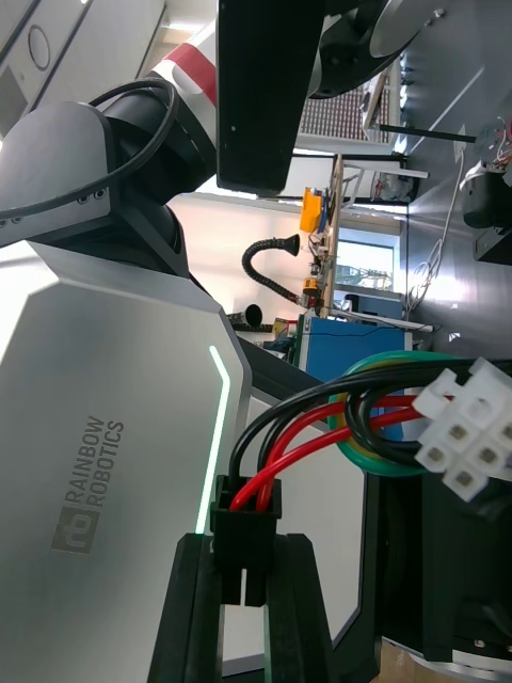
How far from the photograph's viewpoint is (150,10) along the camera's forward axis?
3893 millimetres

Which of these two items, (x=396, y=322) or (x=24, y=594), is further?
(x=396, y=322)

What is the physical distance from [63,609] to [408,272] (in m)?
3.535

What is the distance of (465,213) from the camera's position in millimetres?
1666

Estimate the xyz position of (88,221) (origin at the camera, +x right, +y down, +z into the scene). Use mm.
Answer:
(-103, -77, 266)

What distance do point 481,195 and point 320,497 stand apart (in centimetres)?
172.2

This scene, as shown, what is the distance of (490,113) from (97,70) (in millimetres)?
2843

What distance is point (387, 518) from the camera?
29.8 cm

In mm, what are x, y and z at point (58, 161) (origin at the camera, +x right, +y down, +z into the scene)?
(-132, -125, 286)

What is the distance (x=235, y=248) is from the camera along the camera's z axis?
3778mm

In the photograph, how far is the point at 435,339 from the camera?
2616 millimetres

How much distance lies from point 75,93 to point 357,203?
2.387 metres

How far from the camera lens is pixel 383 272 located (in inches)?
143.26

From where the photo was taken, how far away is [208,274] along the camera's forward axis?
12.206 feet

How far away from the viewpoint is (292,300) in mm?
3392

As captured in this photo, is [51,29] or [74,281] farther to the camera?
[51,29]

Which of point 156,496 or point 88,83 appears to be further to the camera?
point 88,83
